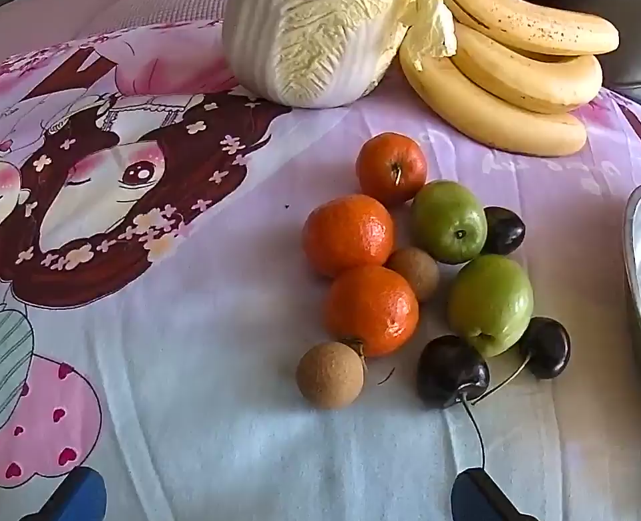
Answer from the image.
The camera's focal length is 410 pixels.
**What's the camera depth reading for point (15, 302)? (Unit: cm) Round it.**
~17 centimetres

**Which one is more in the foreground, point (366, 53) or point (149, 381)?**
point (149, 381)

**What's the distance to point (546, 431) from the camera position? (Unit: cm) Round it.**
~15 centimetres

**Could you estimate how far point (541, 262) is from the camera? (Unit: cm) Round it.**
~21 centimetres

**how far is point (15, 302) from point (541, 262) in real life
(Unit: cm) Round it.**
~29 centimetres

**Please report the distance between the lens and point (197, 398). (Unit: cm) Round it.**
~15 centimetres

